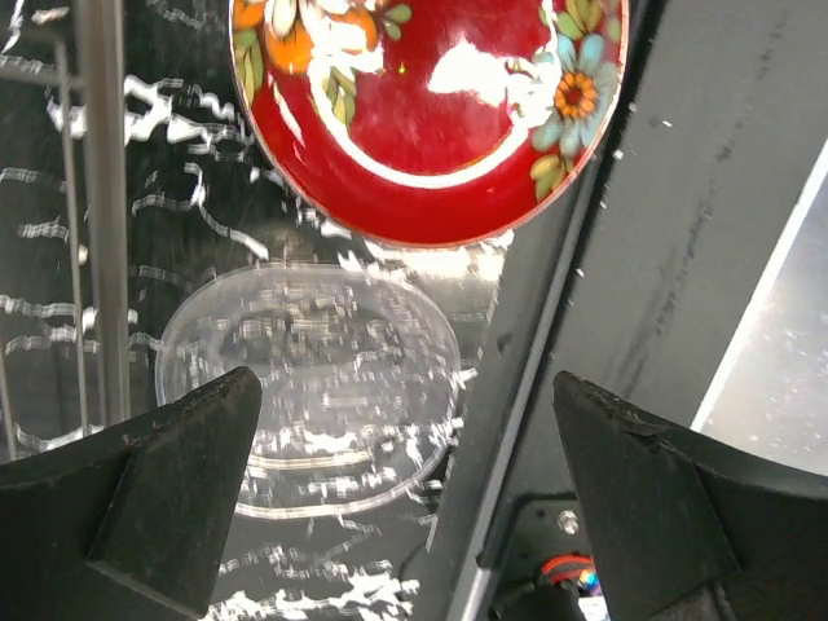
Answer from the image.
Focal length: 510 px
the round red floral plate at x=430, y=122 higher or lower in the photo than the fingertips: Higher.
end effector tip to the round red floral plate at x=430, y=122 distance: 13 cm.
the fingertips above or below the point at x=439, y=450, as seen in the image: Above.
